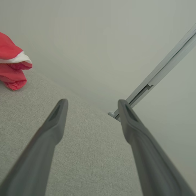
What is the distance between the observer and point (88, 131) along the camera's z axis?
32.9 cm

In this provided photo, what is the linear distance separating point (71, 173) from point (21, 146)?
0.10 m

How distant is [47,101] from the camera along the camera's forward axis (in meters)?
0.33

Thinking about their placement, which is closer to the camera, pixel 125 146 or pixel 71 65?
pixel 125 146

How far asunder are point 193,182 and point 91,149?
0.45 meters

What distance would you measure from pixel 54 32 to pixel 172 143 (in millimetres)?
947

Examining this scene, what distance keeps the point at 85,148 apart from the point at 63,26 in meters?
0.56

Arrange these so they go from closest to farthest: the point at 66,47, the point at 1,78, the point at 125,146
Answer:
the point at 1,78
the point at 125,146
the point at 66,47

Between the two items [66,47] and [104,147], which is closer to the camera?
[104,147]

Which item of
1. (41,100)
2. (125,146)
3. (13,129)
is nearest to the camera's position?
(13,129)

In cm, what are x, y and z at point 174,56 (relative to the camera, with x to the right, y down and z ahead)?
(36.7, -20.0, 62.8)

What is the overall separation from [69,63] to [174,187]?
68.2 cm

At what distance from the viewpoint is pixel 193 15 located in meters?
0.54

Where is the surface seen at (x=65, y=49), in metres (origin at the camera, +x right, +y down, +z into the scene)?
(-0.161, -0.238, 0.645)

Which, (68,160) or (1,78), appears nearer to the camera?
(68,160)

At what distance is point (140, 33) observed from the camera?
0.59m

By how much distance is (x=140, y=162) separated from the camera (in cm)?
6.8

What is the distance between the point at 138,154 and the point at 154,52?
65.0 cm

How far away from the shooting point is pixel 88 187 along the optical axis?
8.81 inches

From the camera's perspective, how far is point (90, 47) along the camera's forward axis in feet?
2.08

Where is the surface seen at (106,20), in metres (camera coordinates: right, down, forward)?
(0.037, -0.341, 0.577)

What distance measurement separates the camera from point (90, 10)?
1.848ft

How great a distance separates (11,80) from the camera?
10.67 inches
